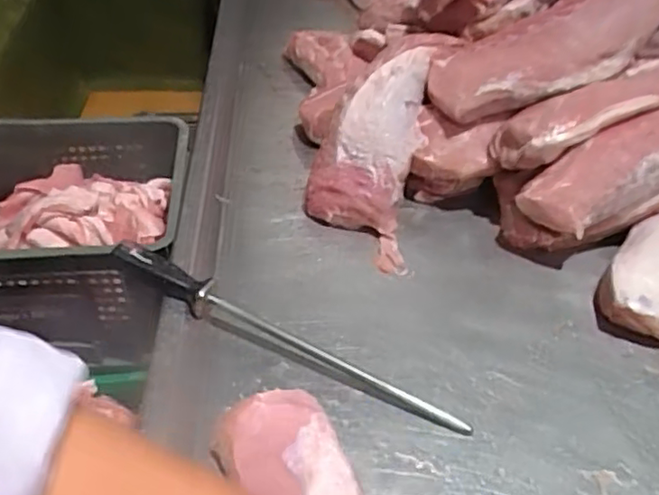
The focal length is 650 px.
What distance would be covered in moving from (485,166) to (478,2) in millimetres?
334

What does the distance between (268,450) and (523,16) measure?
2.795 ft

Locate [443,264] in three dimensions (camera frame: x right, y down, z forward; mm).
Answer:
(150, 22, 853)

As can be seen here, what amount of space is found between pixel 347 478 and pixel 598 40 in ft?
2.516

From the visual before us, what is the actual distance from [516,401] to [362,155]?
1.271ft

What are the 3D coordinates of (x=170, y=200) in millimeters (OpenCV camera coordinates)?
(-282, -82, 1151)

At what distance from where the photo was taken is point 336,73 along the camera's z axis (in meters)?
1.261

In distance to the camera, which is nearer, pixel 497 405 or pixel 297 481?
pixel 297 481

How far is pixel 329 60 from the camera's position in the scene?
50.22 inches

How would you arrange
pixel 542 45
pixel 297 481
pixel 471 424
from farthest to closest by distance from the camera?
1. pixel 542 45
2. pixel 471 424
3. pixel 297 481

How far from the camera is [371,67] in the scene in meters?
0.943

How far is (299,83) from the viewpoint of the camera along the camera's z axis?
1232mm

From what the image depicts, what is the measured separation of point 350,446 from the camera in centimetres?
61.4

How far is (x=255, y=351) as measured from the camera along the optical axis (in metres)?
0.693

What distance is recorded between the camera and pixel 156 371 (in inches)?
25.22

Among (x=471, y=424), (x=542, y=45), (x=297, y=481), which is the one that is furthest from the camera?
(x=542, y=45)

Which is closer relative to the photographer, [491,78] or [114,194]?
[491,78]

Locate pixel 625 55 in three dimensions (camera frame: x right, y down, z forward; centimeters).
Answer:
(45.3, -29.4, 99.5)

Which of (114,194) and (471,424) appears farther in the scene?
(114,194)

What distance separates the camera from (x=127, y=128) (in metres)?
1.155

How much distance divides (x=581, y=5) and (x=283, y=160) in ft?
1.736

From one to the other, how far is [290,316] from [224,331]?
7.9cm

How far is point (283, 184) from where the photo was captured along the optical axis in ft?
3.152
